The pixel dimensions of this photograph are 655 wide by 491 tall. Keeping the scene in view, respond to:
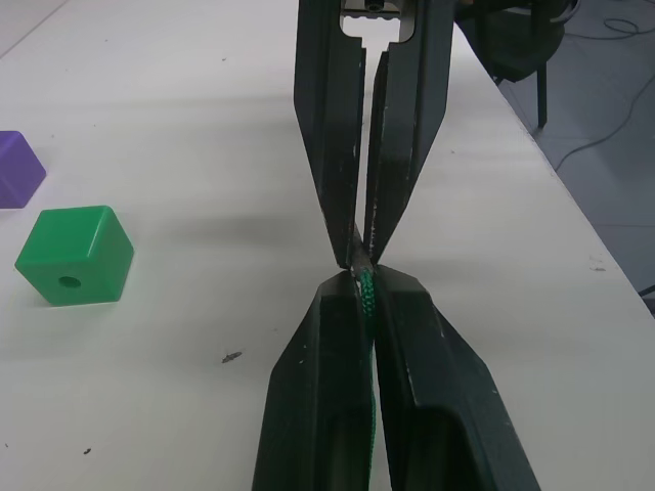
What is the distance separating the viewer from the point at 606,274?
171mm

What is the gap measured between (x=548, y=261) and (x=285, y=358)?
15.0cm

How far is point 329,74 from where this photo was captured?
9.2cm

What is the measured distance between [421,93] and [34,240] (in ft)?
0.490

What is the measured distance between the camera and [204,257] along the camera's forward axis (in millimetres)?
180

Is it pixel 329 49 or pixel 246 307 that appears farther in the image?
pixel 246 307

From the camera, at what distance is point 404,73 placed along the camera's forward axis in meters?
0.090

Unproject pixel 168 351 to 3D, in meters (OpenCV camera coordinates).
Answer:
(-0.059, 0.039, 0.149)

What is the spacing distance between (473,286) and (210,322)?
10.7 centimetres

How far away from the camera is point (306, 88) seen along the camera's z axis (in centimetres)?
9.3

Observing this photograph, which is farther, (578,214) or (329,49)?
(578,214)

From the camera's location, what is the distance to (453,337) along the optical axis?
71mm

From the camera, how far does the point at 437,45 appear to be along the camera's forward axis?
0.091m

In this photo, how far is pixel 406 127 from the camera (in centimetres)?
9.2

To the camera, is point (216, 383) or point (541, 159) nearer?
point (216, 383)

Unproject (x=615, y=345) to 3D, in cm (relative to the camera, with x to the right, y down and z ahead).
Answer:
(10.7, 3.7, 14.8)
